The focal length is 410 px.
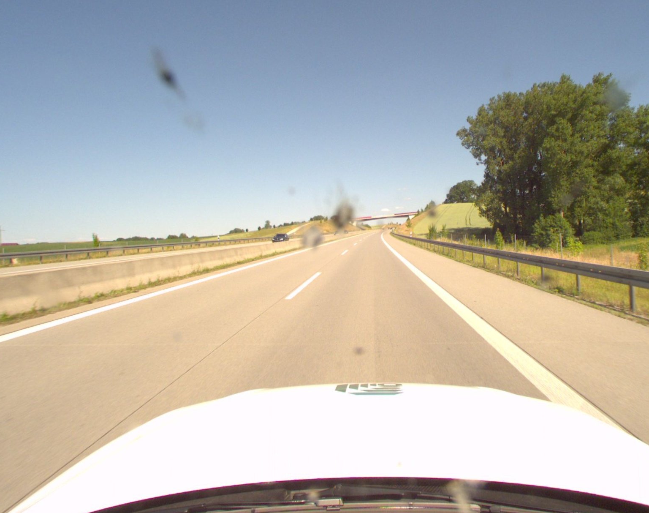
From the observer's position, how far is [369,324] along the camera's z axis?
6.75m

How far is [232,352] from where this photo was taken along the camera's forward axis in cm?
545

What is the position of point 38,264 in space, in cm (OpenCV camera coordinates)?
(-1651, 38, 2573)

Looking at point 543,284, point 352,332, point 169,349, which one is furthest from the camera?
point 543,284

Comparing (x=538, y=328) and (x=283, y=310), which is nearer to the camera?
(x=538, y=328)

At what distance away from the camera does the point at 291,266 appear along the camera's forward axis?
18361 mm

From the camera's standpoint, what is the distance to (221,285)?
40.7ft

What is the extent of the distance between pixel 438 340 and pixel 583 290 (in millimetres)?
6400

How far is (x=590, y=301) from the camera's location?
814 centimetres

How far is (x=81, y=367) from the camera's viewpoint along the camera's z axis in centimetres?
502

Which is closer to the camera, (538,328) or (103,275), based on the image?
(538,328)

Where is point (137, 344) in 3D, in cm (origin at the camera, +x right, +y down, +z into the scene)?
(-259, 120, 613)

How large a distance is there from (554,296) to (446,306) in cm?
272

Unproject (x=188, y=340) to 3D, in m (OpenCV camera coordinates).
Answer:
(-1.90, 1.17, 6.15)

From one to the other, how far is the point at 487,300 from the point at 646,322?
289cm

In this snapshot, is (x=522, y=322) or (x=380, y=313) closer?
(x=522, y=322)

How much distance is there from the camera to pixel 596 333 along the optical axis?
5669 mm

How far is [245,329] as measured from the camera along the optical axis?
264 inches

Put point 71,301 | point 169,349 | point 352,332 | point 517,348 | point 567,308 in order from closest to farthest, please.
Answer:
point 517,348 < point 169,349 < point 352,332 < point 567,308 < point 71,301

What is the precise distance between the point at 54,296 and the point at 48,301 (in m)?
0.19

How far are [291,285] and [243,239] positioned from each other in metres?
51.9

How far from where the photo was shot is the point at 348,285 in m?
11.5

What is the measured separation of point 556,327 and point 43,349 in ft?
24.1
